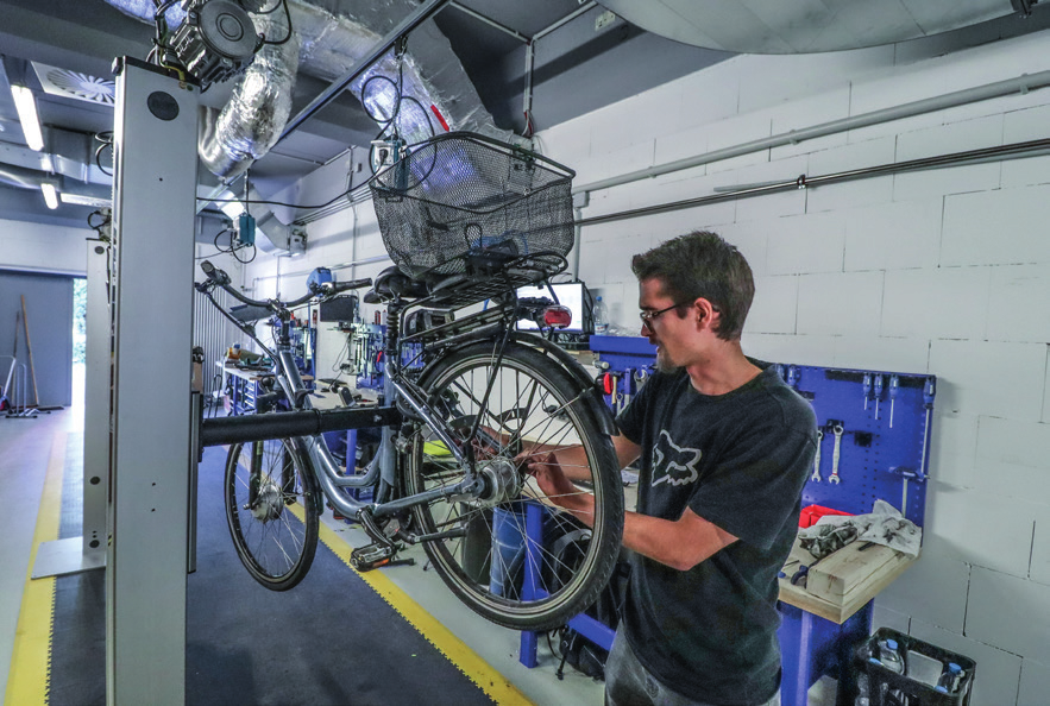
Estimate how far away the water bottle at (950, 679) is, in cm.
154.5
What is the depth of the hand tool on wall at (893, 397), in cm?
189.8
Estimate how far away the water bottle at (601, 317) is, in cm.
306.4
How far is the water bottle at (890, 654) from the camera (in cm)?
165.5
